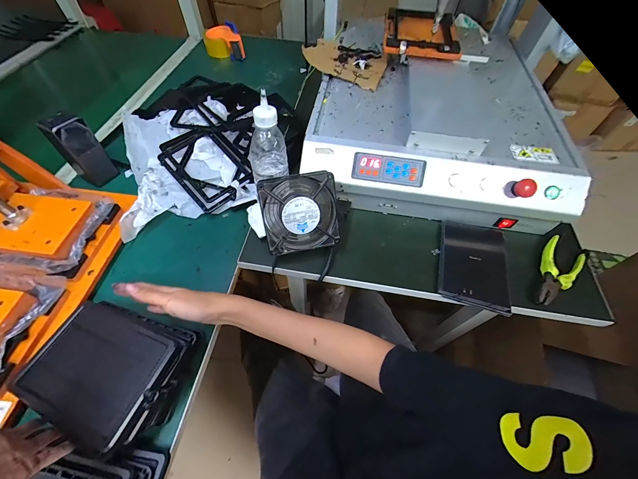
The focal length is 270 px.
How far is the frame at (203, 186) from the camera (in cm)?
54.7
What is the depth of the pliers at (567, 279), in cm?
43.4
